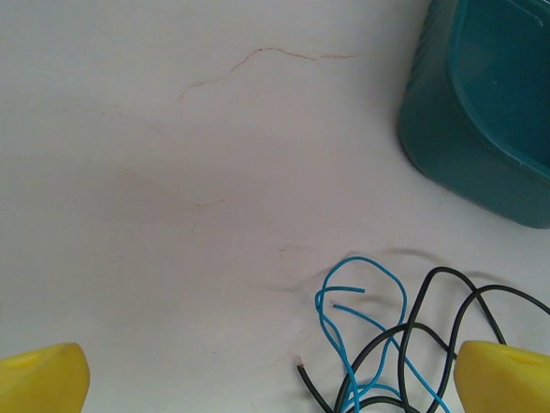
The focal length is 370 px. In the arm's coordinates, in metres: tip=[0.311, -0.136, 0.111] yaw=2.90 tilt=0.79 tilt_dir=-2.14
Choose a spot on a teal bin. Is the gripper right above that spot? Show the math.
Teal bin: pixel (505, 51)
Going straight down, the gripper lands at: (210, 348)
Offset right in the picture ≈ 0.229 m
Offset up in the picture ≈ 0.221 m
Picture right, in the arm's axes = (cos(yaw), sin(yaw)) = (cos(2.90), sin(2.90)) = (-0.971, 0.239)
Picture up, in the arm's axes = (-sin(yaw), cos(yaw)) = (-0.239, -0.971)
Move = offset right × picture right + offset up × picture up = 0.229 × (-0.971, 0.239) + 0.221 × (-0.239, -0.971) = (-0.275, -0.160) m
Target = tip + move = (0.311, -0.136) + (-0.275, -0.160) = (0.036, -0.296) m
Length of the move = √((-0.275)² + (-0.160)²) = 0.318 m
Lined up (within 0.02 m)? 0.318 ≥ 0.02, so no
